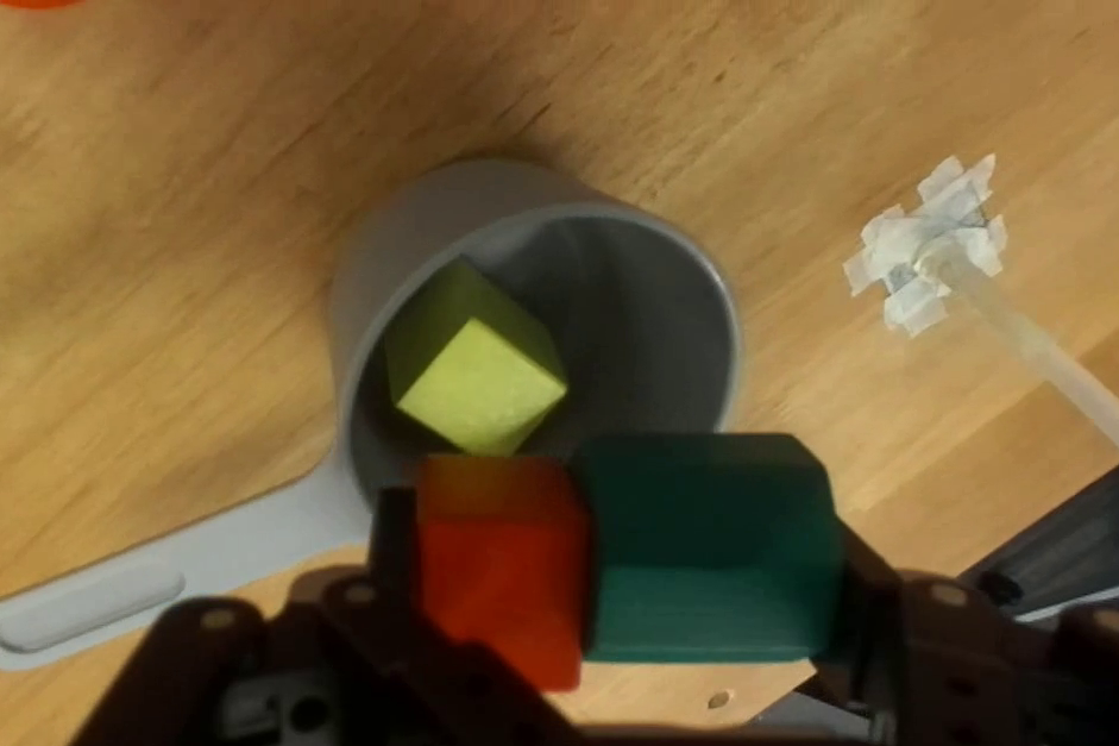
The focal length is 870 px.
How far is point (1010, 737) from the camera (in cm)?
8.7
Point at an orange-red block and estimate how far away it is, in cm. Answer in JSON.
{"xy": [504, 527], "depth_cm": 14.0}
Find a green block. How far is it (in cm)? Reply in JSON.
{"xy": [716, 525], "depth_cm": 13.7}
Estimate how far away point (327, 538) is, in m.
0.18
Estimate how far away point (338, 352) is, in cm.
18.2
